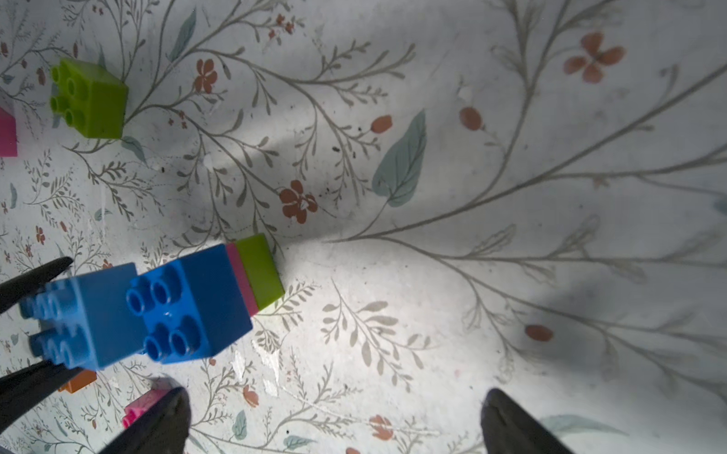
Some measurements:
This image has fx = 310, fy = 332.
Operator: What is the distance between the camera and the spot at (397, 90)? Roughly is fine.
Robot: The spot at (397, 90) is at a depth of 11 cm.
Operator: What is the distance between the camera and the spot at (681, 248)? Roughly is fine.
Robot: The spot at (681, 248) is at a depth of 9 cm.
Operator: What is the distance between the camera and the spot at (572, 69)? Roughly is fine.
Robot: The spot at (572, 69) is at a depth of 9 cm.
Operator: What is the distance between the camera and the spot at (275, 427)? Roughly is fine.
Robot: The spot at (275, 427) is at a depth of 17 cm.
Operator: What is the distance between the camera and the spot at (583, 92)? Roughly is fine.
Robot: The spot at (583, 92) is at a depth of 9 cm.
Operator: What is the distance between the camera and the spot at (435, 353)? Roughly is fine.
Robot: The spot at (435, 353) is at a depth of 13 cm.
